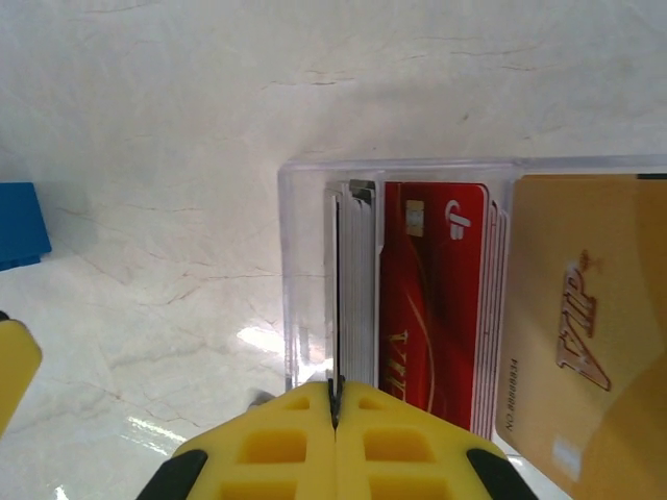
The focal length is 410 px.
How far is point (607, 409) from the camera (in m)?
0.099
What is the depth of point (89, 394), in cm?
23.4
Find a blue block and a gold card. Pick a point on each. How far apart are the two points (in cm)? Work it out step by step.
Blue block: pixel (24, 239), depth ≈ 20.9 cm
Gold card: pixel (582, 377), depth ≈ 10.5 cm
Offset across the image ≈ 22.6 cm
Depth offset = 20.9 - 10.5 = 10.4 cm
Straight-line distance = sqrt(offset across the image^2 + depth offset^2) = sqrt(22.6^2 + 10.4^2) = 24.9 cm
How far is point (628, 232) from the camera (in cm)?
9.1
